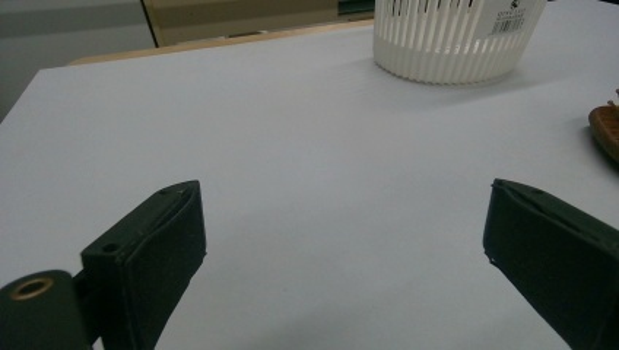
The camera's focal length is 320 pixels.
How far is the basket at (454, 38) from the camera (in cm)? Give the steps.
True size: about 13.7 cm
Edges: (374, 42), (527, 42)
Size in pixels = 527 - 374 = 153 px
Depth = focal length * true size / size in pixels = 320 * 13.7 / 153 = 28.7 cm
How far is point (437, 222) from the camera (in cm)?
17.0
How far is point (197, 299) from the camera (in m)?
0.139
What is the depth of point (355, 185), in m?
0.193
